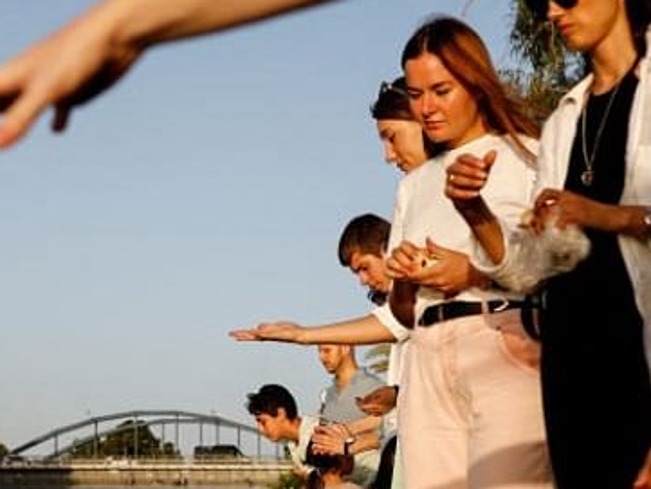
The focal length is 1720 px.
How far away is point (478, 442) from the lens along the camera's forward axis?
178 inches

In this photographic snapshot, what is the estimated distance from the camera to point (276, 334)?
695 centimetres

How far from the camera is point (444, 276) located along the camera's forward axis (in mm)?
4510

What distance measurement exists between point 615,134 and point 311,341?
8.61 feet

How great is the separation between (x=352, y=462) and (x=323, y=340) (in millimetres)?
2791

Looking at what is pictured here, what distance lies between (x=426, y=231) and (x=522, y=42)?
1272 centimetres

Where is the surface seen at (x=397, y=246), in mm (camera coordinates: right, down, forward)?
(192, 5, 4634)

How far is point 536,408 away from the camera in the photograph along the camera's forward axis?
4.51 metres

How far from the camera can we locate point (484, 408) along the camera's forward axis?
456 centimetres

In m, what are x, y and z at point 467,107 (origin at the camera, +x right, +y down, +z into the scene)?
(0.41, -0.40, 5.02)

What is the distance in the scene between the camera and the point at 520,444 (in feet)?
14.7

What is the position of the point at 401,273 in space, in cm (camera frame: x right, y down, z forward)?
(20, 8, 456)

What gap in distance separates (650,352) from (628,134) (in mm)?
579

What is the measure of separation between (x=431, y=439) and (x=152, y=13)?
3.71m

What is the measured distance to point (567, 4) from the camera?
4.38 metres

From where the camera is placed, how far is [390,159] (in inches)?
268

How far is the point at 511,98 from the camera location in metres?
5.16
